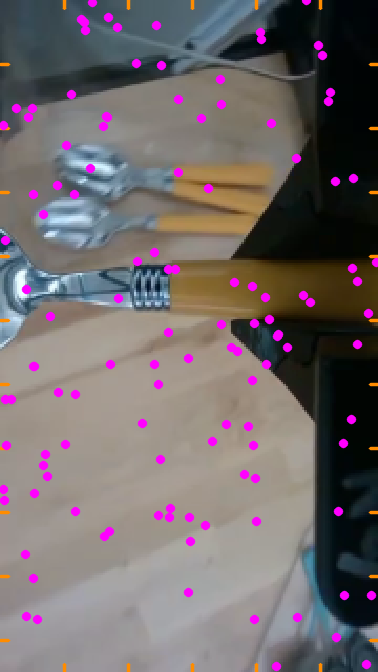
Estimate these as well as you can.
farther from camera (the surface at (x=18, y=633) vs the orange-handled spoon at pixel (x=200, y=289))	The surface at (x=18, y=633).
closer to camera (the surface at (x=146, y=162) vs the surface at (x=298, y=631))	The surface at (x=146, y=162).
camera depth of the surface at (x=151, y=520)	13.1 inches.
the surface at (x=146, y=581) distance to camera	13.2 inches.
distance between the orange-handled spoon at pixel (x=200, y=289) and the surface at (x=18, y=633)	15.9 inches.
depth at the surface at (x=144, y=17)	11.9 inches.
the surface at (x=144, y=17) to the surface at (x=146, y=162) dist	5.1 inches.
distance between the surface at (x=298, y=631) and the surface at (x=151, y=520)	8.4 inches.
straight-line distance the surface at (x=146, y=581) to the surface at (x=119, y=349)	9.2 inches.
